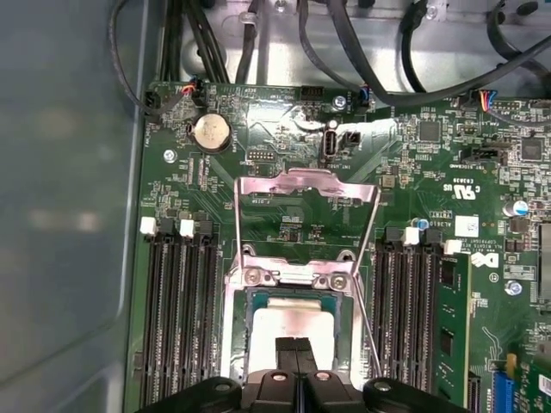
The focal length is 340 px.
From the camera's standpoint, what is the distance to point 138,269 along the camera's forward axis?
0.617 feet

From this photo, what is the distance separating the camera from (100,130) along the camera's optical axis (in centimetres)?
15.3

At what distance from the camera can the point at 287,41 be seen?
21.1cm

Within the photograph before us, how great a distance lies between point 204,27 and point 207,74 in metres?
0.029

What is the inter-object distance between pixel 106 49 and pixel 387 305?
0.619 ft

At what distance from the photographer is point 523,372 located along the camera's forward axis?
0.551ft

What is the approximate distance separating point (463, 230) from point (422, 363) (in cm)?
7.6

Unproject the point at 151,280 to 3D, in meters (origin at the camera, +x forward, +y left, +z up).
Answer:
(0.187, 0.067, -0.039)

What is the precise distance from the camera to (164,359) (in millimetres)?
185

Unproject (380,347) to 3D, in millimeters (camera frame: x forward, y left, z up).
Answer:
(184, -58, -74)

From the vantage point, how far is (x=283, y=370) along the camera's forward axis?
4.44 inches

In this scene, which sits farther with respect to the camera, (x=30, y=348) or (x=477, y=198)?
(x=477, y=198)

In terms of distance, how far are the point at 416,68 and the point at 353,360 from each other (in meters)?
0.177

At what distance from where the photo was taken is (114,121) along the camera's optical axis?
0.165 metres

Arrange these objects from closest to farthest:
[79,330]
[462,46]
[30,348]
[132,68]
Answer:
[30,348], [79,330], [132,68], [462,46]

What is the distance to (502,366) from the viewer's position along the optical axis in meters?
0.185

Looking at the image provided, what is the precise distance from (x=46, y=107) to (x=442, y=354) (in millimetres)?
204

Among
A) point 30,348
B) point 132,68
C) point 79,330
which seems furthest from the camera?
point 132,68

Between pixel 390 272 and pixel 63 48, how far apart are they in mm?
179

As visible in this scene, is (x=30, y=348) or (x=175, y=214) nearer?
(x=30, y=348)

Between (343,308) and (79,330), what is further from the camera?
(343,308)

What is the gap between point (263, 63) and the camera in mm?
211

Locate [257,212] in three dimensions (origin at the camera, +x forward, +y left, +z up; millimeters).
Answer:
(191, 9, -1)
